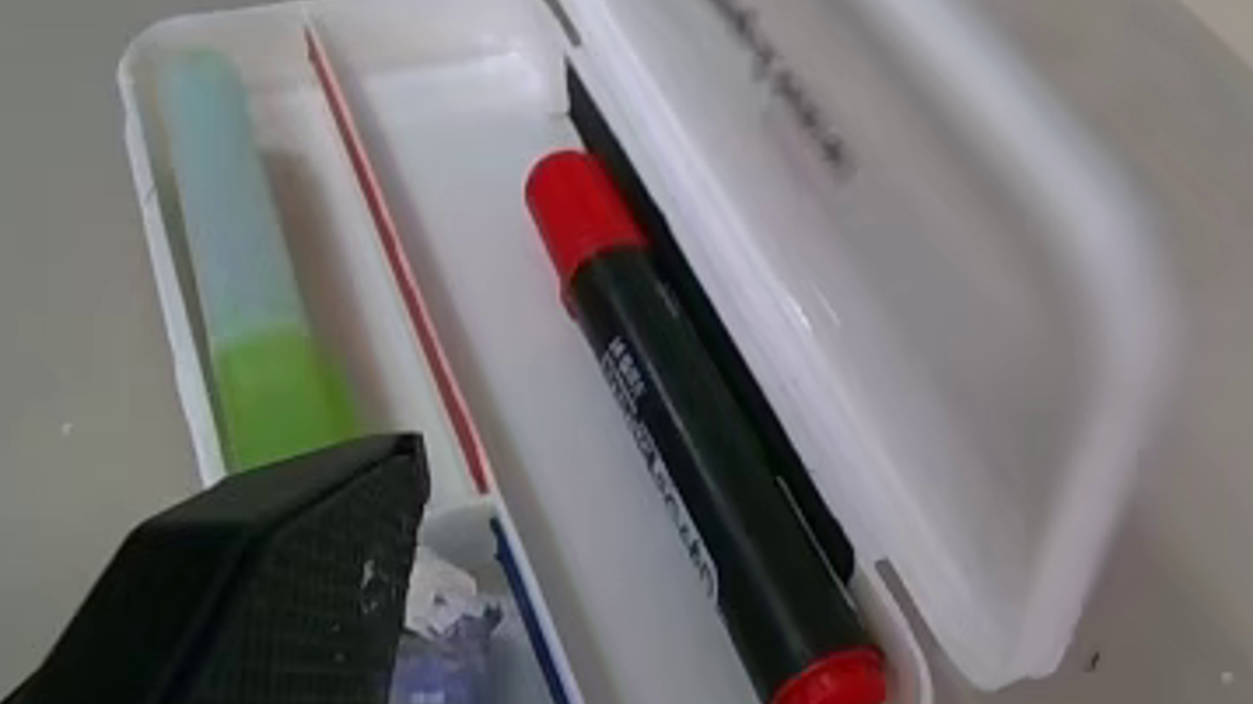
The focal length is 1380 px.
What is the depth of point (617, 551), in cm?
21.6
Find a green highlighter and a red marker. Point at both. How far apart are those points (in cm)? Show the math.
Green highlighter: at (278, 390), depth ≈ 20.5 cm
Red marker: at (813, 663), depth ≈ 18.8 cm
Gap in the image plane ≈ 8.8 cm
Depth gap = 20.5 - 18.8 = 1.7 cm
Straight-line distance = √(gap in the image plane² + depth gap²) = √(8.8² + 1.7²) = 9.0 cm
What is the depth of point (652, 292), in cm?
23.0
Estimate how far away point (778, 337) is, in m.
0.228
